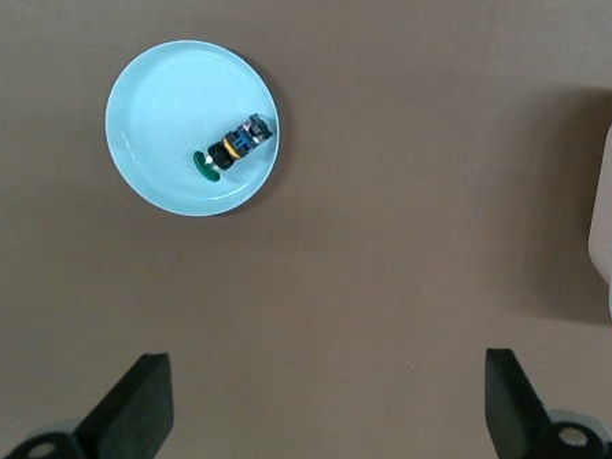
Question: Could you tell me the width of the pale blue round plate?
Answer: Approx. 7.2 inches.

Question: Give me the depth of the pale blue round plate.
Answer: Approx. 22.2 inches.

